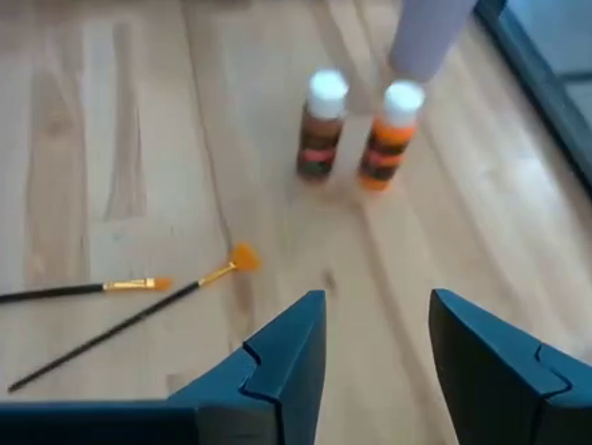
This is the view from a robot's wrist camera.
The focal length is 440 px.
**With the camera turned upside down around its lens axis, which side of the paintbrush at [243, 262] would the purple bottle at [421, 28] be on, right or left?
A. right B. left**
B.

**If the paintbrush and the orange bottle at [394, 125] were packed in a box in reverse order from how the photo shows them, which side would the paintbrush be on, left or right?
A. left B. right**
B.

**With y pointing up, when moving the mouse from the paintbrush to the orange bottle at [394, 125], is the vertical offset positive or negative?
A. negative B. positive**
B.

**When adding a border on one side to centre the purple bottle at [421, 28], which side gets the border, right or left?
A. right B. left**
A.

